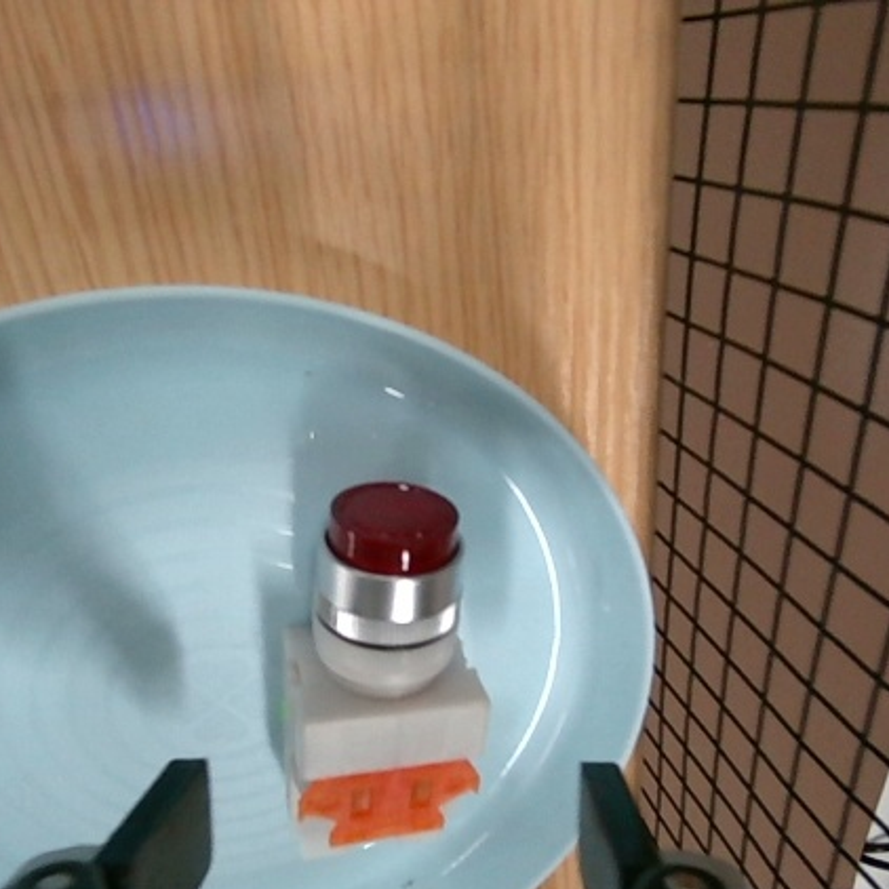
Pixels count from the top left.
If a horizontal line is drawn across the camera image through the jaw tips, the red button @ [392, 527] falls above it.
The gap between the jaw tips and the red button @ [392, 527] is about 6.5 cm.
